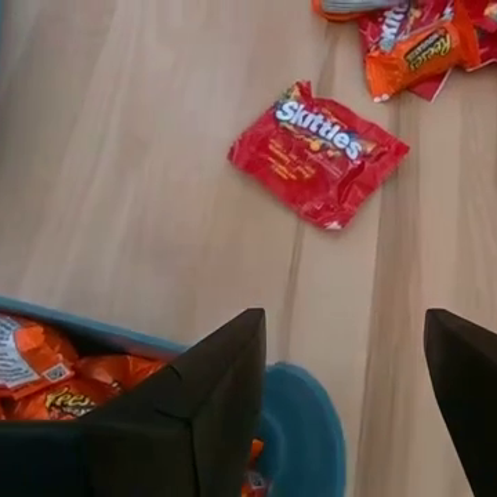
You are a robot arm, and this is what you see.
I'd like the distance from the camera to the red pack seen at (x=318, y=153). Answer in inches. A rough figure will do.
10
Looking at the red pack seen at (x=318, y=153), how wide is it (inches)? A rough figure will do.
3
